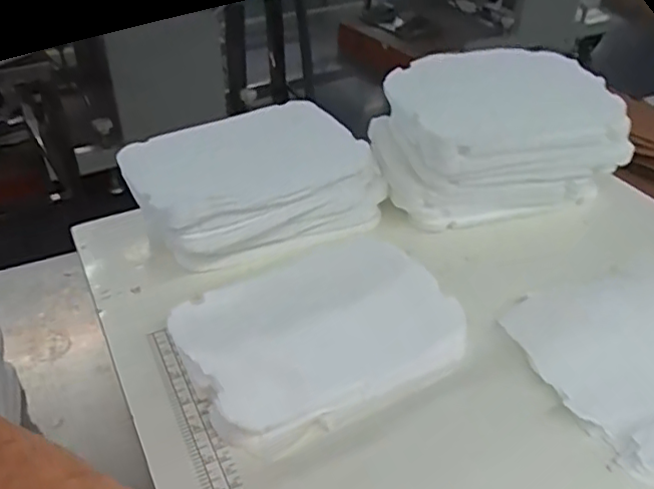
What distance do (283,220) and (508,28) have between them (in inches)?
80.52

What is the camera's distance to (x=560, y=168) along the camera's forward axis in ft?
1.781

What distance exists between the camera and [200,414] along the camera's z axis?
0.409 m

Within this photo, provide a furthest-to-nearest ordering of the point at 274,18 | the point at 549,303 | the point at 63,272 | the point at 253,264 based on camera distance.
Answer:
the point at 274,18 → the point at 63,272 → the point at 253,264 → the point at 549,303

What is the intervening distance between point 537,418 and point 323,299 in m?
0.165

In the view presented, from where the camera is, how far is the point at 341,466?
38.2cm

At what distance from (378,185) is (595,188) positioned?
0.220m

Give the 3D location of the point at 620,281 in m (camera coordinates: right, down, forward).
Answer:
(0.235, 0.029, 0.497)

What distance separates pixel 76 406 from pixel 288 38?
161.9 cm

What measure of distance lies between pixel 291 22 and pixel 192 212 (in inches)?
64.73

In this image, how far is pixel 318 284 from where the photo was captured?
469 millimetres

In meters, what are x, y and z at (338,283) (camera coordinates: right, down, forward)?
(0.009, 0.029, 0.463)

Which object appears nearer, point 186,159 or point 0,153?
point 186,159

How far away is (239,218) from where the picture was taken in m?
0.484

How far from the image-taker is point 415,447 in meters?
0.395

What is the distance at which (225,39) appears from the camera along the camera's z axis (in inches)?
67.20

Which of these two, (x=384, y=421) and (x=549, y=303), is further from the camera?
(x=549, y=303)

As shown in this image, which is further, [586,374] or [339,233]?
[339,233]

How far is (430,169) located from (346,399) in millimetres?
211

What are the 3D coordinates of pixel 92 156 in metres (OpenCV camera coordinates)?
(-0.568, -0.213, 1.506)

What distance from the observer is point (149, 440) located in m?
0.502

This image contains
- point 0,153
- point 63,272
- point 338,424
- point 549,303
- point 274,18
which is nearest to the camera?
point 338,424

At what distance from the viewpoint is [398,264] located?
49.0cm
